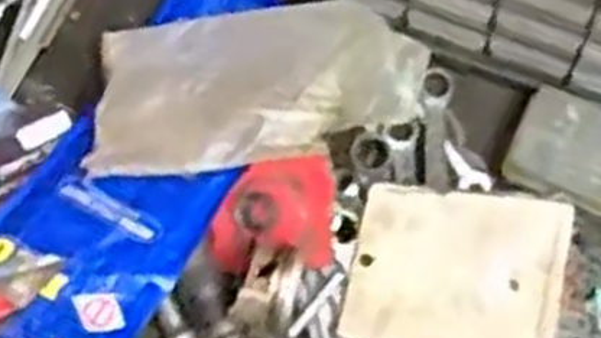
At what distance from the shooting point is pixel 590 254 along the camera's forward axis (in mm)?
700

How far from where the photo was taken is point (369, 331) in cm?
69.4

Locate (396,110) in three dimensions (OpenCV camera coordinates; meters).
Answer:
(0.061, -0.037, 0.730)

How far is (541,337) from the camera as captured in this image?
647 mm

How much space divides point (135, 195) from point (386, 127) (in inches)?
6.71

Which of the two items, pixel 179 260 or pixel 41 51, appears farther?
pixel 41 51

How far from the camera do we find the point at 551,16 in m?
0.68

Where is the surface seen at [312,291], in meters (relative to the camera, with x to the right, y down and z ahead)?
(0.008, 0.075, 0.711)

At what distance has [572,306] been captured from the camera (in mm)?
692

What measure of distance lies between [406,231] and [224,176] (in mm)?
118

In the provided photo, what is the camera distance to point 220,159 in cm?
69.7

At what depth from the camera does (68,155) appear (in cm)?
71.3

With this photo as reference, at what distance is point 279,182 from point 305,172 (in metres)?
0.02

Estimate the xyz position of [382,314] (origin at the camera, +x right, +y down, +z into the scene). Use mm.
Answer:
(49, 87, 694)

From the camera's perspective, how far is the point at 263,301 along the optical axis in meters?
0.68

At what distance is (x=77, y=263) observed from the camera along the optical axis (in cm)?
67.3

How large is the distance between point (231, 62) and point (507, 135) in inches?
7.36

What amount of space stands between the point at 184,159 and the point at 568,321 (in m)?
0.25

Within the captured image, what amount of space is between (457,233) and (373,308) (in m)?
0.07
